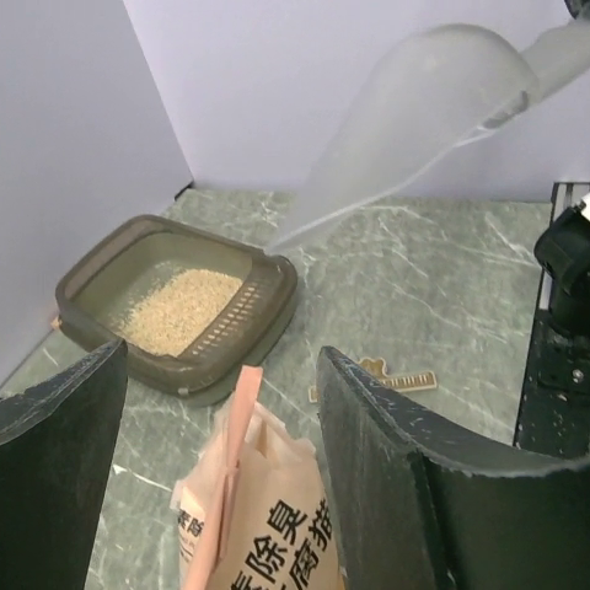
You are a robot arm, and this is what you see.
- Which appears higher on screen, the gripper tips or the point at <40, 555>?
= The gripper tips
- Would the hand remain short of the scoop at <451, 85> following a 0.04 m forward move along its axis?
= Yep
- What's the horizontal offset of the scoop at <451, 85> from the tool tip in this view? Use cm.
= 7.1 to the right
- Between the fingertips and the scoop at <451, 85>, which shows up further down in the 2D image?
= The fingertips
